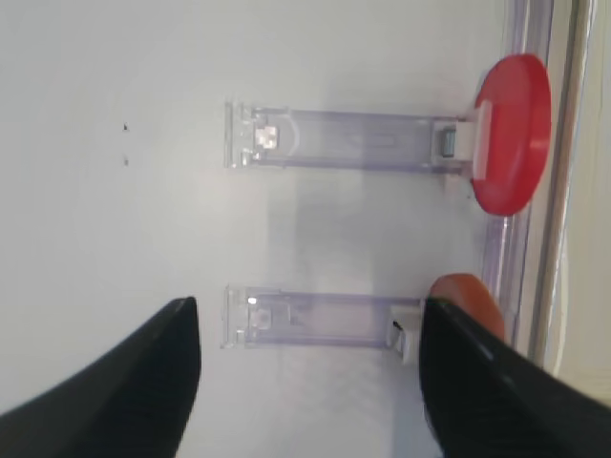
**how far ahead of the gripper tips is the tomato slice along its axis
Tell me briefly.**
That'd be 11.9 cm.

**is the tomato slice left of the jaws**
Nope.

